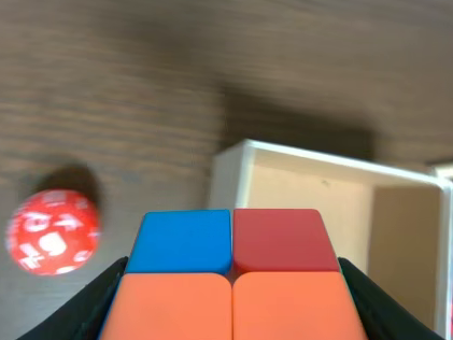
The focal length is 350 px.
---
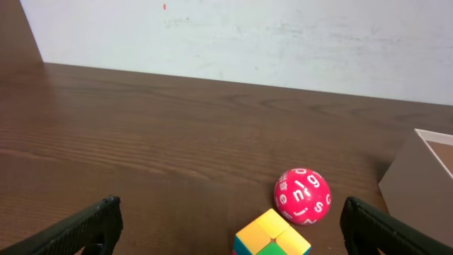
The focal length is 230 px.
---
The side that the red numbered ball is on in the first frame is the left.
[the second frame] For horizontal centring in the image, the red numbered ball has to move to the left.
